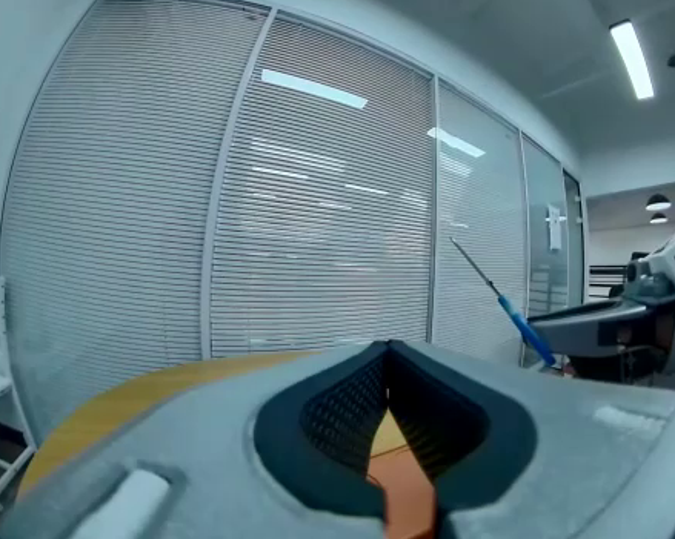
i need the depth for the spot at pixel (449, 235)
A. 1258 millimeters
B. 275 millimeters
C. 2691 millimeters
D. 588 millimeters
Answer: A. 1258 millimeters
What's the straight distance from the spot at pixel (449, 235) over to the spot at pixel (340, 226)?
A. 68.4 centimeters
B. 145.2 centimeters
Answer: A. 68.4 centimeters
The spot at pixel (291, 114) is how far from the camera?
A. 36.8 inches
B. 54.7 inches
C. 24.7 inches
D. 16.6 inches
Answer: A. 36.8 inches
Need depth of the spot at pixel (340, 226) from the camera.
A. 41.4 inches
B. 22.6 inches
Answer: A. 41.4 inches
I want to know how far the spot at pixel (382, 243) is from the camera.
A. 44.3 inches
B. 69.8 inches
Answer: A. 44.3 inches
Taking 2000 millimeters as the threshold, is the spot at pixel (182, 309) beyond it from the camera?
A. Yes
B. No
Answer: B. No
